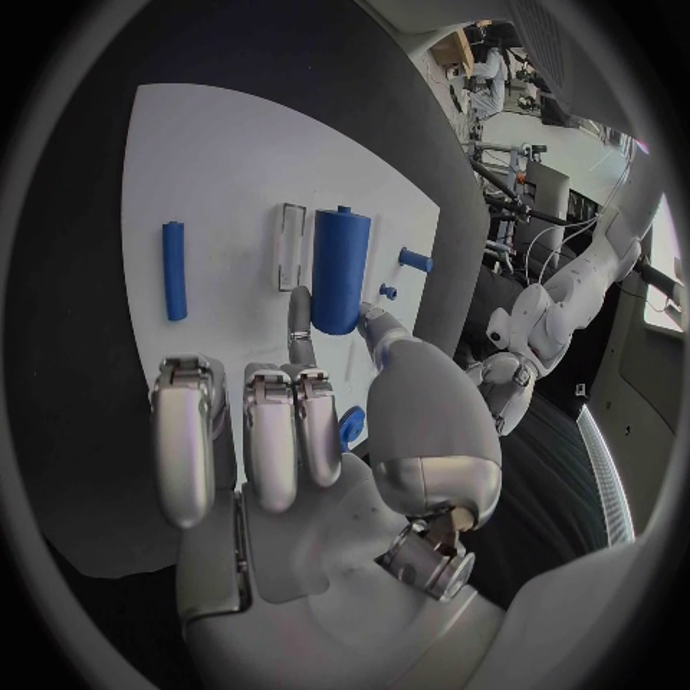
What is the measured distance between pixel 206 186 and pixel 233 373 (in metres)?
0.119

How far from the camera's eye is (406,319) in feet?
1.016

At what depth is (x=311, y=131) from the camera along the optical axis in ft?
0.403

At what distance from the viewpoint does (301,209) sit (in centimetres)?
13.3

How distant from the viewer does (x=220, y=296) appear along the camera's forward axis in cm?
12.8

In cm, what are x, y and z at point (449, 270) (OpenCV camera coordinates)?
(25.0, -13.6, 39.2)

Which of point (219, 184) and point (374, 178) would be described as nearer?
point (219, 184)

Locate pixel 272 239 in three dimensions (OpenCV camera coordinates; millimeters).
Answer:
(-54, -67, 140)

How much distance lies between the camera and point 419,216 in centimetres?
24.5

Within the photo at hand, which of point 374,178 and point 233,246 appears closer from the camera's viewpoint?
point 233,246

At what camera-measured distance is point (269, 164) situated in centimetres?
11.6

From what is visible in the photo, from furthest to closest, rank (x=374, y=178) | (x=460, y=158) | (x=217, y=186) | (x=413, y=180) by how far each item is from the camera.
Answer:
(x=460, y=158) → (x=413, y=180) → (x=374, y=178) → (x=217, y=186)

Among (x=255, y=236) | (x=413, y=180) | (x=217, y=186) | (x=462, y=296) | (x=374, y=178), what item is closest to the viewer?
(x=217, y=186)

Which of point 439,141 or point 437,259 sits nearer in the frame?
point 439,141

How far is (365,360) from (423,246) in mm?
171

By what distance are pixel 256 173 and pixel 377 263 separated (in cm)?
14.9

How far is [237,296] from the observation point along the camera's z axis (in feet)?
0.451

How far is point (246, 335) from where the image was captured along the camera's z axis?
0.152 metres

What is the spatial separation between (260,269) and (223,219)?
43mm

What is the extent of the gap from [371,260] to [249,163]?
0.146 metres

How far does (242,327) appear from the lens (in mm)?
147

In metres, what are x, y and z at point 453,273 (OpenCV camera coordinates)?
(0.278, -0.139, 0.416)

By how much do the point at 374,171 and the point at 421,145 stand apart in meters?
0.119
